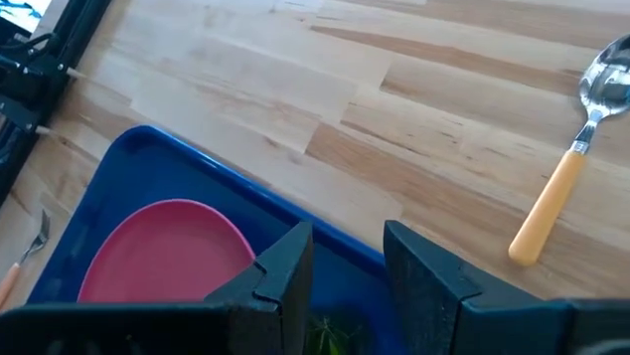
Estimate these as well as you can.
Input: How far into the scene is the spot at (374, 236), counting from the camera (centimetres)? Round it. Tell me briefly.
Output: It's 30 cm away.
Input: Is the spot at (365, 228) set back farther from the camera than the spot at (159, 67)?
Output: no
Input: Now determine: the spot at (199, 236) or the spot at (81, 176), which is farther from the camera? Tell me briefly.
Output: Probably the spot at (81, 176).
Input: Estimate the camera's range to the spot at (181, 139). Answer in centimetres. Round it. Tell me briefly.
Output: About 42 cm.
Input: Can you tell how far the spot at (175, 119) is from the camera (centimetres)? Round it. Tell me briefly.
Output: It's about 43 cm away.
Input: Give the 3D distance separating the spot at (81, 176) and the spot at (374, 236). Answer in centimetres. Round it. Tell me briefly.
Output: That's roughly 44 cm.
